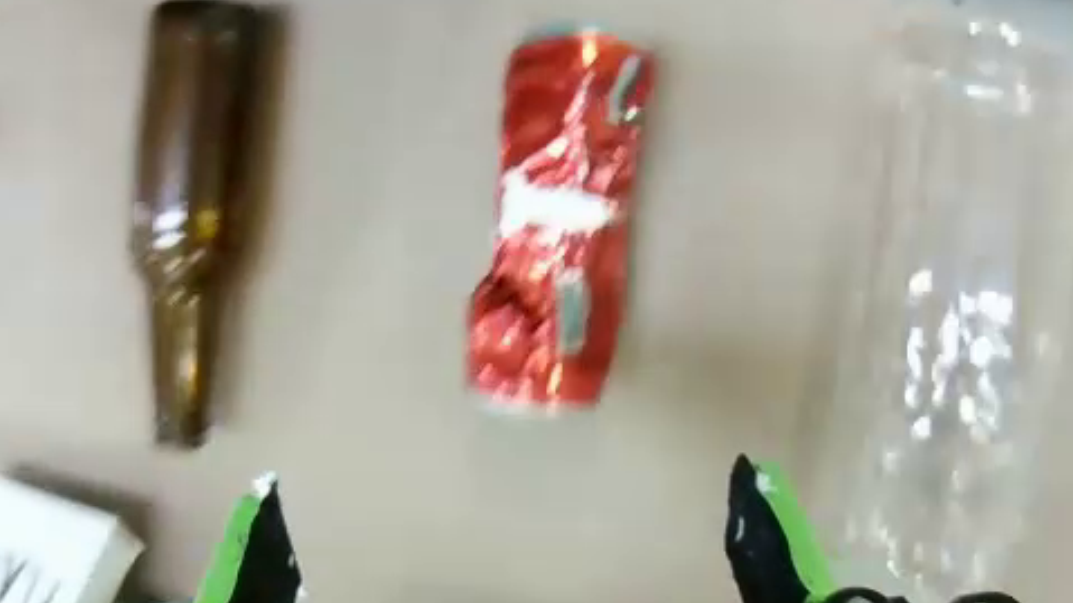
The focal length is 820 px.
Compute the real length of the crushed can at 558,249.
5.0 in
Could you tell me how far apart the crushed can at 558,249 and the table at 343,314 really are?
4.6 in
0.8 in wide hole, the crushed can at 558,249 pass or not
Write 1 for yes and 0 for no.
0
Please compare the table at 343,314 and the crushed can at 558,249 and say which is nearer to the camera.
The crushed can
